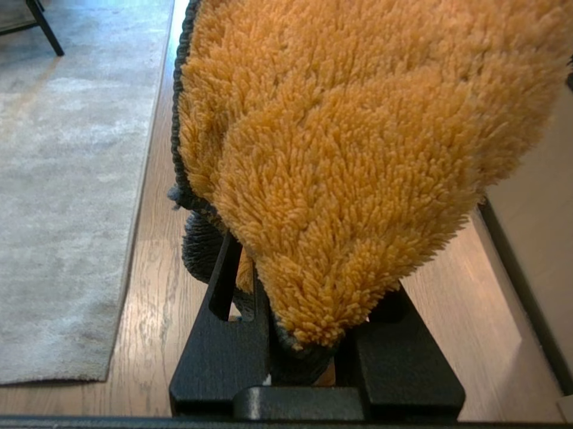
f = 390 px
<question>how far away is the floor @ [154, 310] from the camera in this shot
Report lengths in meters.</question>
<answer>0.836m</answer>
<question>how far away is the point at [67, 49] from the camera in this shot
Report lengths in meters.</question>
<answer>1.376m</answer>
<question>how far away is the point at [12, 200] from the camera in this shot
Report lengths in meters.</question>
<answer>0.979m</answer>
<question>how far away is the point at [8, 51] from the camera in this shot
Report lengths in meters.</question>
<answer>1.352m</answer>
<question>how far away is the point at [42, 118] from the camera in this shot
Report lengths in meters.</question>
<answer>1.162m</answer>
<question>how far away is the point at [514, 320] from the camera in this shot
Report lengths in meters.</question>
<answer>0.849m</answer>
